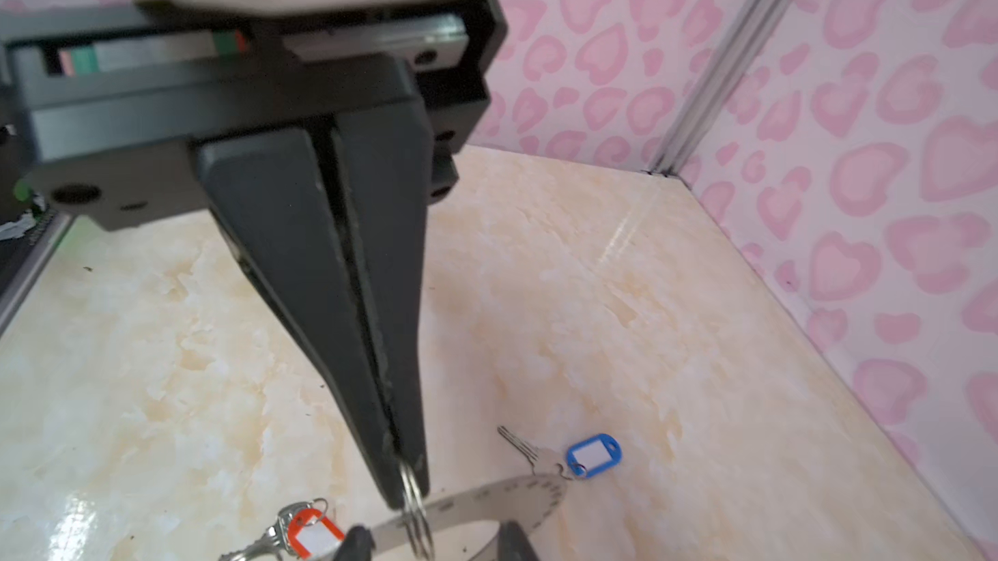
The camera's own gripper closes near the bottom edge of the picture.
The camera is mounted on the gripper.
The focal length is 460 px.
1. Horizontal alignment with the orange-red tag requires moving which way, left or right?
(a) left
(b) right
a
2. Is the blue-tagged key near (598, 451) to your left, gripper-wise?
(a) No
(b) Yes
a
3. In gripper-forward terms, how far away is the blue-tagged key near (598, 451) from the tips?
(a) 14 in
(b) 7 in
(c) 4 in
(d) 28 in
b
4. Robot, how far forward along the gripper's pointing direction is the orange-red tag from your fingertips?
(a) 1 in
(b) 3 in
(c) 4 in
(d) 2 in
c
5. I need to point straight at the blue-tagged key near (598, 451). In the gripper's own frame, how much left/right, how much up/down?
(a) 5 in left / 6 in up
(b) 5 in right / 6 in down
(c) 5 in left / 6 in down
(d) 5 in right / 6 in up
b
